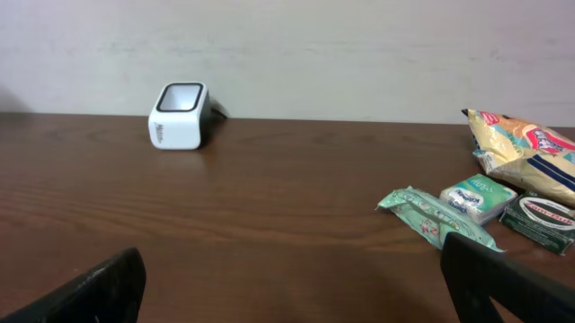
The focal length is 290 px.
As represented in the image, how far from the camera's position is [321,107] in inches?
23.23

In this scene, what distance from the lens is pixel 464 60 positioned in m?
0.513

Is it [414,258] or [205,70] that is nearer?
[414,258]

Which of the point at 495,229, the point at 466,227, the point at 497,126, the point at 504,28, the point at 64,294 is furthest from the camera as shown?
the point at 504,28

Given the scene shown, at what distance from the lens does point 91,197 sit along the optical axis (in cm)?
39.5

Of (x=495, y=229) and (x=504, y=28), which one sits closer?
(x=495, y=229)

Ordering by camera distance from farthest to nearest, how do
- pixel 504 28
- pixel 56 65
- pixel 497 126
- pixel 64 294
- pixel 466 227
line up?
pixel 56 65 > pixel 504 28 > pixel 497 126 > pixel 466 227 > pixel 64 294

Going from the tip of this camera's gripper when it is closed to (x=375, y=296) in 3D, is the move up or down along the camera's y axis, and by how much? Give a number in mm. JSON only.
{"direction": "down", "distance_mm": 89}

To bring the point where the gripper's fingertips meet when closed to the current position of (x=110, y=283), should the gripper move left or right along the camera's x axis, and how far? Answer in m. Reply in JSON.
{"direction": "left", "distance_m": 0.044}

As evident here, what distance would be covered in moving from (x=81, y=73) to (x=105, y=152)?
23.8 cm

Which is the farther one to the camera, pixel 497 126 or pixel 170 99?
pixel 170 99

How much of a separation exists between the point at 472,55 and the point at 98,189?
643mm

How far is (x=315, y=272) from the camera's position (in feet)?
0.944

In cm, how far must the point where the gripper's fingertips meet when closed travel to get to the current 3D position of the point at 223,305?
19.7

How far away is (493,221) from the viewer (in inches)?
13.52

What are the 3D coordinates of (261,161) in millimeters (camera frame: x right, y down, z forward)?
(-37, 1, 471)

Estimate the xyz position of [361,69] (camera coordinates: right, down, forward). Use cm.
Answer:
(14.3, -16.9, 54.2)

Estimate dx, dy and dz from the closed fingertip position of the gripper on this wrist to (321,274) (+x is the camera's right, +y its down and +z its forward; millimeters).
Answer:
(36, 77, 191)

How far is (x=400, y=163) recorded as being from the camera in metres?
0.455

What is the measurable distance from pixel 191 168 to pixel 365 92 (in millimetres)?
350

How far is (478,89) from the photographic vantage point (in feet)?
1.753

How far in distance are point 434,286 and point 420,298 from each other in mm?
21

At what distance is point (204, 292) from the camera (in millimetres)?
271

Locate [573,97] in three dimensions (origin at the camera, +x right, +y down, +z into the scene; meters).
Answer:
(0.521, -0.114, 0.522)

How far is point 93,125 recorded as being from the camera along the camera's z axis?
0.607 metres

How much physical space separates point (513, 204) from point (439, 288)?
140 mm

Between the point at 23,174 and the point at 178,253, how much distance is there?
1.090 feet
